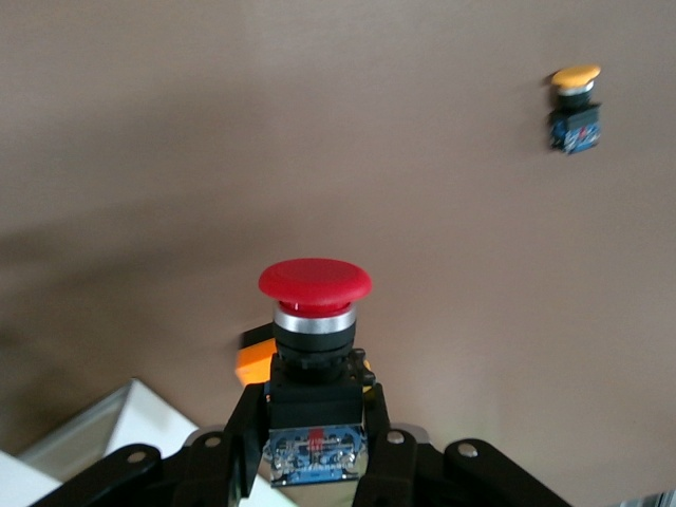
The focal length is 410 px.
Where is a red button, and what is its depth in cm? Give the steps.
Position in the image: (313, 287)
Endpoints: (260, 287), (371, 287)
Size in the image = 371 - 260 = 111 px
True size: about 3.7 cm
Depth = focal length * true size / size in the image = 410 * 3.7 / 111 = 13.7 cm
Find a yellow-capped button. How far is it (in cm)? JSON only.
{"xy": [574, 76], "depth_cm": 38.2}
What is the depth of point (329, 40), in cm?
36.2
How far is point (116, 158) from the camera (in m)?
0.381
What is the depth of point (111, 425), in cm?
43.7
